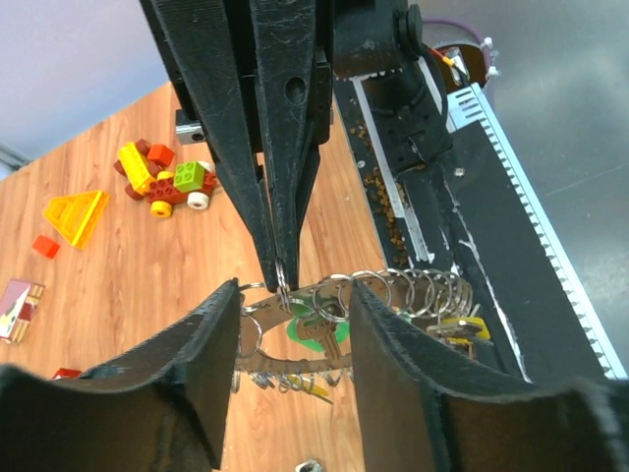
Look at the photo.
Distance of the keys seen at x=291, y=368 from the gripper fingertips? 1.7 inches
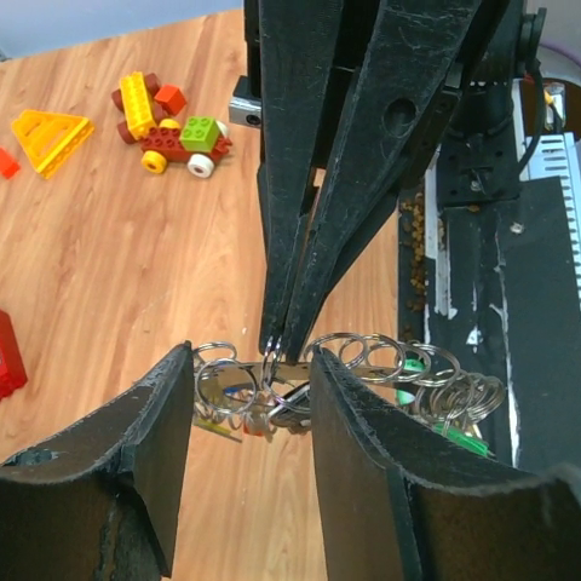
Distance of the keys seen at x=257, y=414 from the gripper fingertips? 1.5 inches
